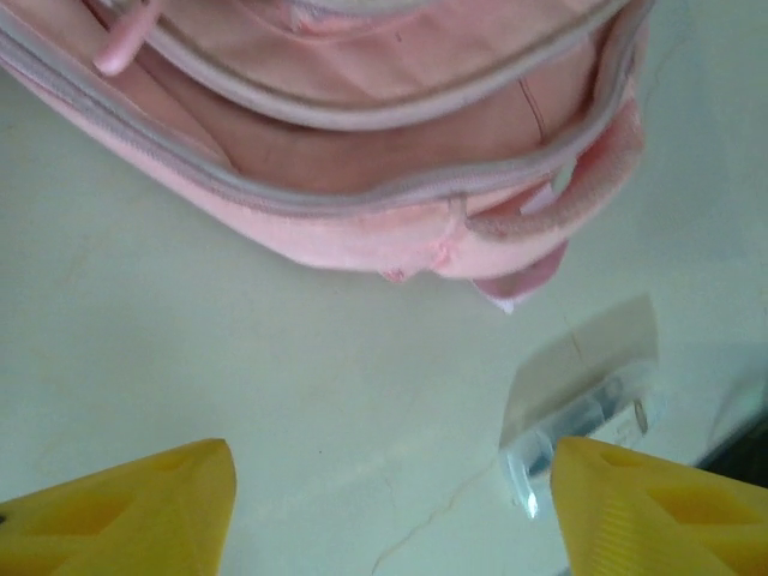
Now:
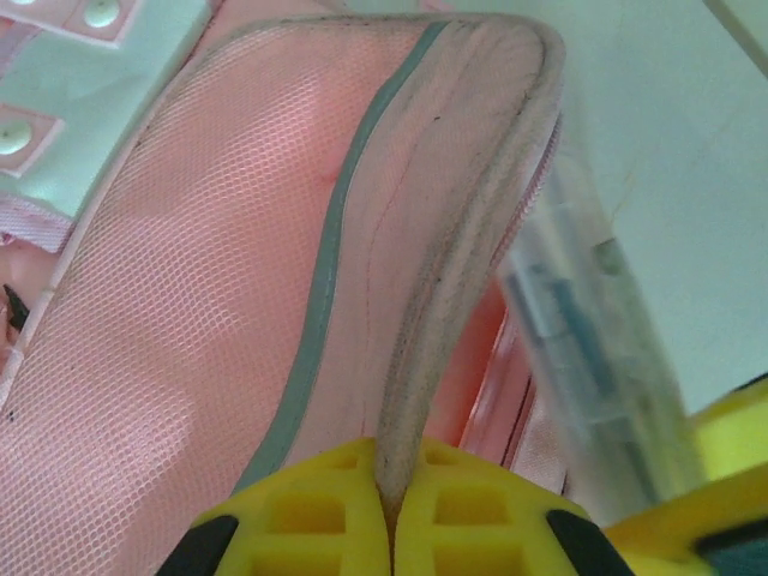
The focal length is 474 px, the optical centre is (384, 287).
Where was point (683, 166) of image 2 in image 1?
[725, 38]
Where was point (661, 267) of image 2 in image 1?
[692, 100]
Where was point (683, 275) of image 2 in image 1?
[703, 115]
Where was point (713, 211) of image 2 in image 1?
[733, 84]
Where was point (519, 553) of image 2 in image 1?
on the gripper
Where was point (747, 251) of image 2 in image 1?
[744, 125]
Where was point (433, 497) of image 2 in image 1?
on the gripper
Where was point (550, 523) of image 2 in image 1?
on the gripper
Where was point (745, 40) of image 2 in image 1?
out of view
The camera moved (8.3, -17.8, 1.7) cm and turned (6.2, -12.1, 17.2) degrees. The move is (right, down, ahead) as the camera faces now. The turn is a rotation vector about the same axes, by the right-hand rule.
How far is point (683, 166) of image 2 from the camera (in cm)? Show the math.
In image 1: (725, 38)
Lens distortion: small
Corrected for the turn = (725, 38) rotated by (-6.2, 12.1, -17.2) degrees = (774, -49)
Parallax in y = -49 - 166 = -215 px
Pixels from centre = -49 - 287 = -336 px
Depth = (focal length * move down - pixels from centre * move ahead) / parallax = (474 * (-17.8) - (-336) * 1.7) / (-215) = (-8437.2 - (-571.2)) / (-215) = -7866 / (-215) = 36.6 cm
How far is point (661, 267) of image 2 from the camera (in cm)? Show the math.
In image 1: (692, 100)
Lens distortion: small
Corrected for the turn = (692, 100) rotated by (-6.2, 12.1, -17.2) degrees = (761, 25)
Parallax in y = 25 - 267 = -242 px
Pixels from centre = 25 - 287 = -262 px
Depth = (focal length * move down - pixels from centre * move ahead) / parallax = (474 * (-17.8) - (-262) * 1.7) / (-242) = (-8437.2 - (-445.4)) / (-242) = -7991.8 / (-242) = 33.0 cm
